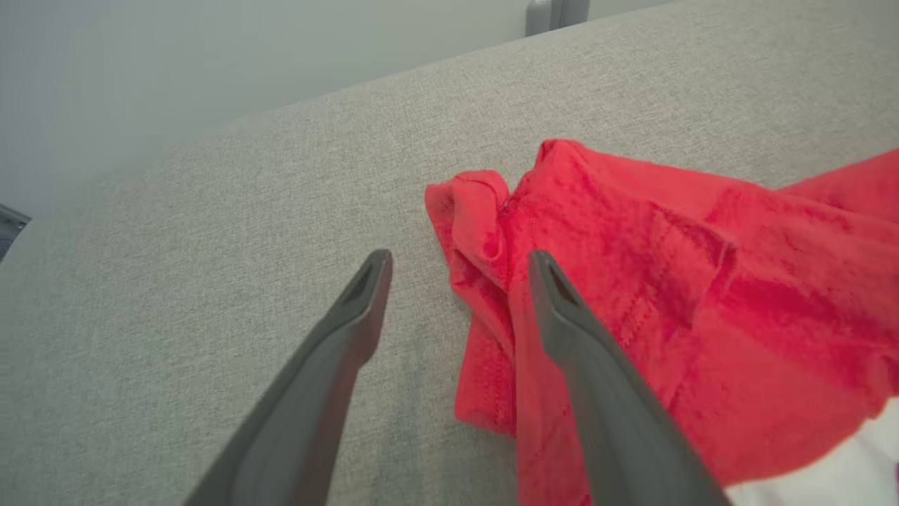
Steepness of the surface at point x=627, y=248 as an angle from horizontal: 29 degrees
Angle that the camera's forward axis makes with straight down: 27 degrees
